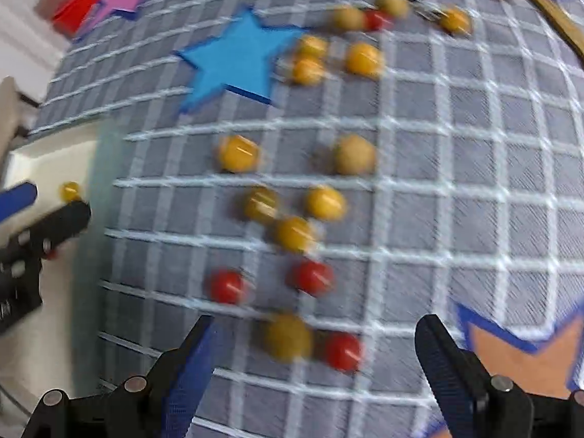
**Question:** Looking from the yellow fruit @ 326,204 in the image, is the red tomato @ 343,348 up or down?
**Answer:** down

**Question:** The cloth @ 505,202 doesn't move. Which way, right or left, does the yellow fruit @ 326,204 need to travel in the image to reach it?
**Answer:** right

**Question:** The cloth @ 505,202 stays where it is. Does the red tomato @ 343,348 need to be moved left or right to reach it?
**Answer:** right

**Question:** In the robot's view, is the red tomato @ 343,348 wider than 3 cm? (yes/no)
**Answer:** no

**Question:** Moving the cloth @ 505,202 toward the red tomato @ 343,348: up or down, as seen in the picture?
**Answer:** down

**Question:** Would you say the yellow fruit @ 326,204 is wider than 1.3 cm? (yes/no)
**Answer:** yes

